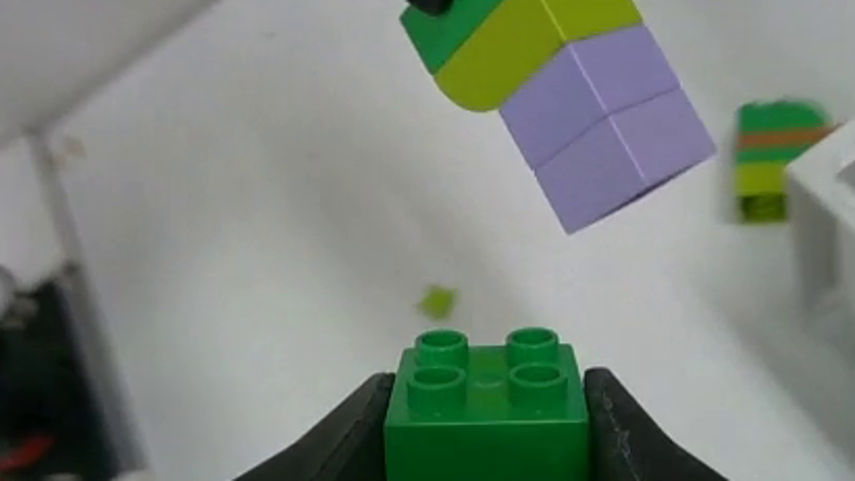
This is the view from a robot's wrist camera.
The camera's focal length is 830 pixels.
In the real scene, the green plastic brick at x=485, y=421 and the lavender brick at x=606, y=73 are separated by 4.1 inches, point to point.
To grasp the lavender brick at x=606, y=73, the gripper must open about 0.7 inches.
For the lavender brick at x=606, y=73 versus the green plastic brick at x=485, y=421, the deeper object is the lavender brick.
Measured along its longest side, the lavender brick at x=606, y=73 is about 1.7 inches.
